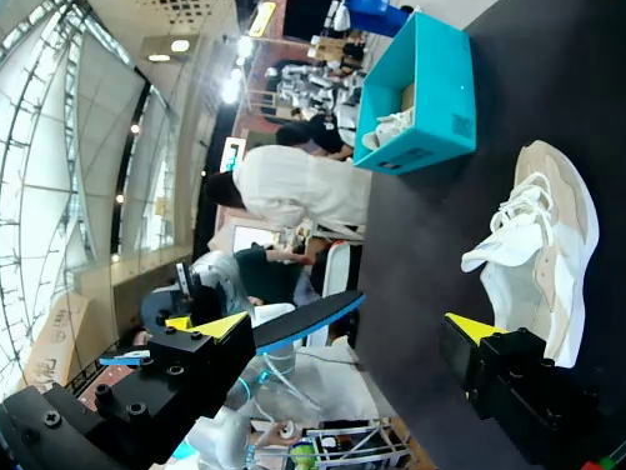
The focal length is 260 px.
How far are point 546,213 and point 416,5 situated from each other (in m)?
3.561

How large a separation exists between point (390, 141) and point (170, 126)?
683.1 centimetres

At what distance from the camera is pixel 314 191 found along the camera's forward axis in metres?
1.313

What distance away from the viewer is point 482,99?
1.216 ft

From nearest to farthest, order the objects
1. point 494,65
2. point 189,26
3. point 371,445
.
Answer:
point 494,65 → point 371,445 → point 189,26

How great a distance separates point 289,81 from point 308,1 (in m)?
2.420

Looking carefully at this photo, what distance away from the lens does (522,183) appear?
217mm

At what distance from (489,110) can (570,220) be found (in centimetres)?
28.7

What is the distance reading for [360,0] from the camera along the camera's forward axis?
2022 millimetres

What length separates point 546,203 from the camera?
0.615ft

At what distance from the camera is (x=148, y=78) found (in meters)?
4.611

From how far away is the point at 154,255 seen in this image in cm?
597.1

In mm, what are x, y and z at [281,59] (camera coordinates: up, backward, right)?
(4065, -5152, -862)

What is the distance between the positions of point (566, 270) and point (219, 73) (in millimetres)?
6966

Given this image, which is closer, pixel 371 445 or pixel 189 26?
pixel 371 445

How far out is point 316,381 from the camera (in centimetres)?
92.3

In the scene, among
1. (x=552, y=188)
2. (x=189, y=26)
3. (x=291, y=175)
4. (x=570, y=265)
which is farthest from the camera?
(x=189, y=26)

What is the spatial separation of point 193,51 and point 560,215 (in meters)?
7.068

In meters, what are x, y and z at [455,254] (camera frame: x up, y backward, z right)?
(-0.040, -0.448, 0.269)

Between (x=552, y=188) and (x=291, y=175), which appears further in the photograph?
(x=291, y=175)

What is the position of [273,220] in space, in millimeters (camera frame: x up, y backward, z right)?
(73, -1349, -207)

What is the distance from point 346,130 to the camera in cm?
175.2

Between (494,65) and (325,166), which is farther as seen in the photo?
(325,166)
